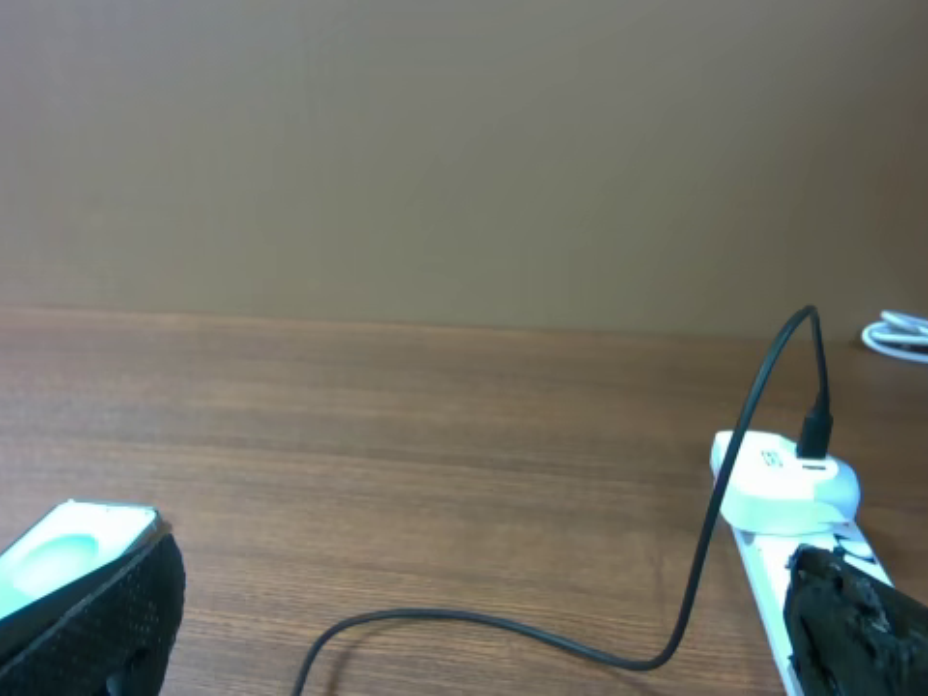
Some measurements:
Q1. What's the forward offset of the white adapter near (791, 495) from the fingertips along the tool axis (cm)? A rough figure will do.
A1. 19 cm

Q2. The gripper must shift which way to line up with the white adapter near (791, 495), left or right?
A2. right

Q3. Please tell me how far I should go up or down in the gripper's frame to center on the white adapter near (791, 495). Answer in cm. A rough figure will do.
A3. 13 cm down

